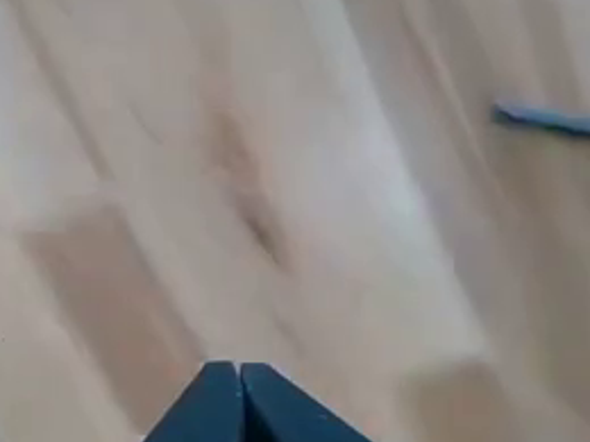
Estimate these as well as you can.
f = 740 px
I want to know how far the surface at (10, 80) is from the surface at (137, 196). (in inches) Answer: ~2.2 inches
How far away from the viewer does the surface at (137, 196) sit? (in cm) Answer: ~24.5 centimetres
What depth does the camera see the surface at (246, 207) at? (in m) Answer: ~0.245 metres
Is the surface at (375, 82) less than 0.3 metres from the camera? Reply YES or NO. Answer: YES
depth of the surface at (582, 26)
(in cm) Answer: ~22.6 centimetres
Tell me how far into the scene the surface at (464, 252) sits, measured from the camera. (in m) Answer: ~0.247 metres
